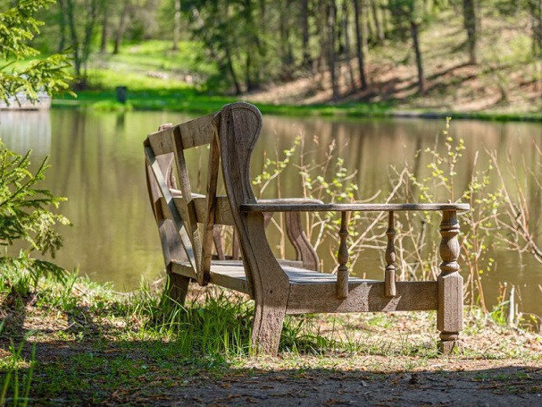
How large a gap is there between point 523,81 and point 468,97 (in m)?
2.79

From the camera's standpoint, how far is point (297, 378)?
15.7 ft

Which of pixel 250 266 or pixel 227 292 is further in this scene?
pixel 227 292

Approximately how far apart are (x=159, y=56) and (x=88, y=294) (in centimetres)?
7165

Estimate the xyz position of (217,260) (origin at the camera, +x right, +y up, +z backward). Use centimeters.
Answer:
(-38, -41, -720)

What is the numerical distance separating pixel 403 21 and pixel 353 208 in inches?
2068

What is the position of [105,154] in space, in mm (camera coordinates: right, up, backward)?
(-3635, 1086, -22409)

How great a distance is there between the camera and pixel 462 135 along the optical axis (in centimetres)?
3000

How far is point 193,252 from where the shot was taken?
259 inches

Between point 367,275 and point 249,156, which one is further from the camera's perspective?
point 367,275

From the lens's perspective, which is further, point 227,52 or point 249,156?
point 227,52

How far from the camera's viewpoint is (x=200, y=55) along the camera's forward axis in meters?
64.1

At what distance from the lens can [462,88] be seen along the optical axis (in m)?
50.0

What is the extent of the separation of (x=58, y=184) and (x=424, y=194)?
9306 millimetres

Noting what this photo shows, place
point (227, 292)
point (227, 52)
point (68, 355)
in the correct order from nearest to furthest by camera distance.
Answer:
1. point (68, 355)
2. point (227, 292)
3. point (227, 52)

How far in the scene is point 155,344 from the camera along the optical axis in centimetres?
568

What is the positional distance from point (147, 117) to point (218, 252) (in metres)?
34.9

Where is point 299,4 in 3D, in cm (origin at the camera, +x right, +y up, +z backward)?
(179, 1242, -6267)

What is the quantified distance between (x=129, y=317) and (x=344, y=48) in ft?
196

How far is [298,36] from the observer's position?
63701 millimetres

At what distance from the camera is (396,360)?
18.1 ft

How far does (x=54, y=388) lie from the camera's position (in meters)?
4.14

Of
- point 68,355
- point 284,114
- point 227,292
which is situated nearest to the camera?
point 68,355
